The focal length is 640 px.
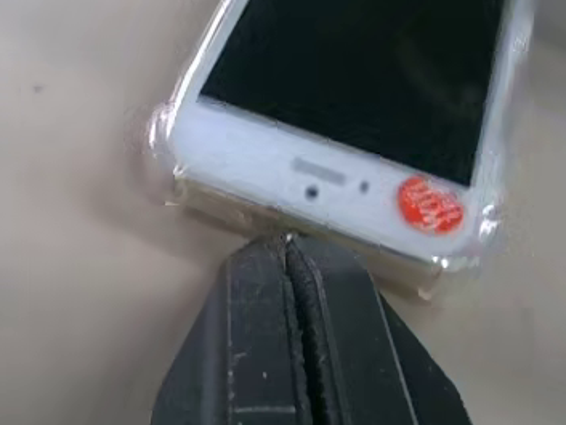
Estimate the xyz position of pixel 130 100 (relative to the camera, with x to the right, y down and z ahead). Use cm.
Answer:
(-3.0, -2.2, 12.3)

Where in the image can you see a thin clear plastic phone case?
(443,267)

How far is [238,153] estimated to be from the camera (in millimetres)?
116

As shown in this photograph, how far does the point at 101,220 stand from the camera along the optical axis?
10.9 centimetres

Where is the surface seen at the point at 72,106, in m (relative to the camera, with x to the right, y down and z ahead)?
(-0.041, -0.021, 0.121)

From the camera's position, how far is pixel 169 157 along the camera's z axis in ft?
0.37

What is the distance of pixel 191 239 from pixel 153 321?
1.7 cm

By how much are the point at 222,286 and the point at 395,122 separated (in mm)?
63

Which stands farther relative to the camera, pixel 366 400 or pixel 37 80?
pixel 37 80

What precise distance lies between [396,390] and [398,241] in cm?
5.2

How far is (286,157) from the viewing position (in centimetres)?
11.7

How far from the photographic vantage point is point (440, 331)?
0.11m

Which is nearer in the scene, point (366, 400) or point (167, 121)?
point (366, 400)

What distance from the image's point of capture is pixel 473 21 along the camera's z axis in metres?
0.14

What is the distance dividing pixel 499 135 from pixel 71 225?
0.280ft

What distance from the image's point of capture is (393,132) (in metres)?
0.12

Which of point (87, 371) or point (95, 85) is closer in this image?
point (87, 371)

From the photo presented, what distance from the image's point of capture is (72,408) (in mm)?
88
